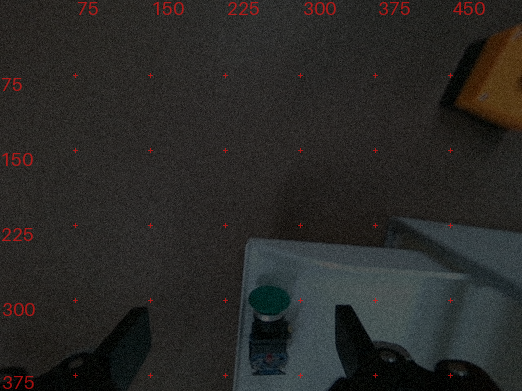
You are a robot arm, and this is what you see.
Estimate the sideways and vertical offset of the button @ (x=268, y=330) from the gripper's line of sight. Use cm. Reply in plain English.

The lateral and vertical move bringing the gripper in line with the button @ (x=268, y=330) is 1.7 cm right and 7.5 cm down.

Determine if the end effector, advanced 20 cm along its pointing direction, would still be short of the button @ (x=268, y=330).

no

